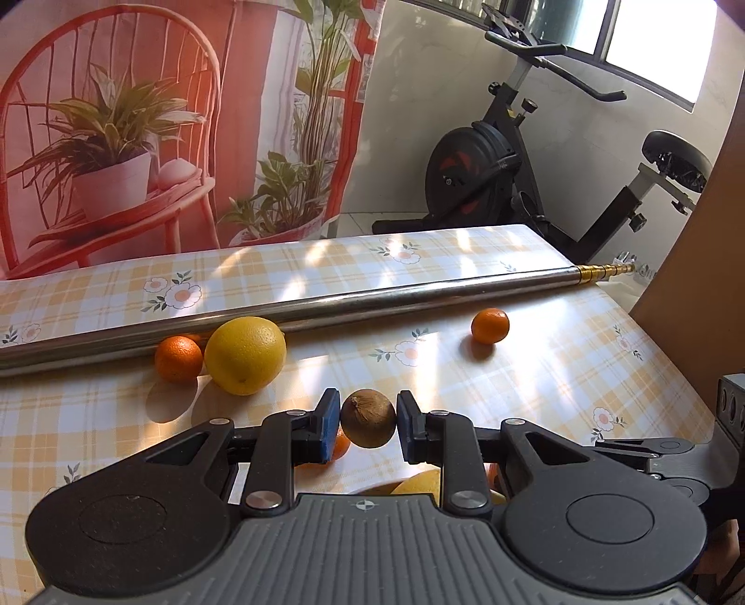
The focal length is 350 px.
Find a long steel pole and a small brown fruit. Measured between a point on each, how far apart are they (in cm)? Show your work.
Long steel pole: pixel (326, 305), depth ≈ 29.8 cm
Small brown fruit: pixel (368, 418), depth ≈ 13.4 cm
Difference in the image plane ≈ 6.0 cm
Depth difference = 29.8 - 13.4 = 16.4 cm
Total distance = sqrt(difference in the image plane^2 + depth difference^2) = sqrt(6.0^2 + 16.4^2) = 17.5 cm
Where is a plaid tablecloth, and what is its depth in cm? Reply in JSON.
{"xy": [536, 373], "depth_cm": 32.1}
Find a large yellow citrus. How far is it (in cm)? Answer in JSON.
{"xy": [246, 355], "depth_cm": 22.2}
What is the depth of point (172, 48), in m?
0.345
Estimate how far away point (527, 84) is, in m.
1.070
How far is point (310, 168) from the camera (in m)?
0.824
